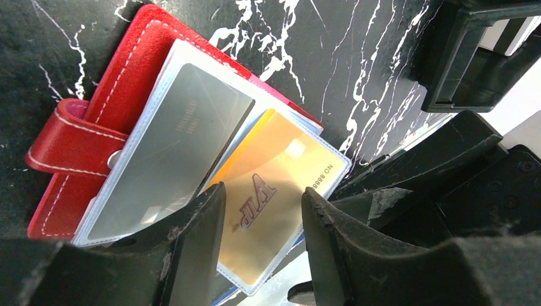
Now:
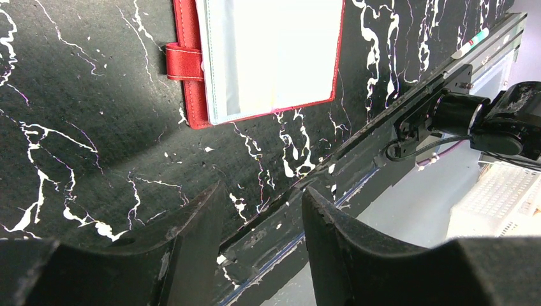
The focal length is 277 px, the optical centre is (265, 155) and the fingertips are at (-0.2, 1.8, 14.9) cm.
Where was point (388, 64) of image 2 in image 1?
[353, 151]
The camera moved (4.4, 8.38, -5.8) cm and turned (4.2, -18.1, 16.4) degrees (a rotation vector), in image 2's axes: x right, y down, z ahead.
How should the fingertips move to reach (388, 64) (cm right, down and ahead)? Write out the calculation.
In image 1: (353, 151)
Lens distortion: small
Without the rotation = (353, 151) rotated by (-4.2, 18.1, -16.4) degrees = (460, 129)
Shift in x = 460 - 388 = 72 px
Pixels from centre = 460 - 265 = 195 px
Depth = (focal length * move right - pixels from centre * move ahead) / shift = (277 * 4.4 - 195 * (-5.8)) / 72 = (1218.8 - (-1131)) / 72 = 2349.8 / 72 = 32.6 cm
Right of the camera ≈ 14.6 cm
Down from the camera ≈ -10.8 cm
From the fingertips = (right, down, depth) - fingertips = (14.6, -10.8, 32.6) - (-0.2, 1.8, 14.9) = (14.8, -12.6, 17.7) cm
Would the fingertips close on that exact spot? no
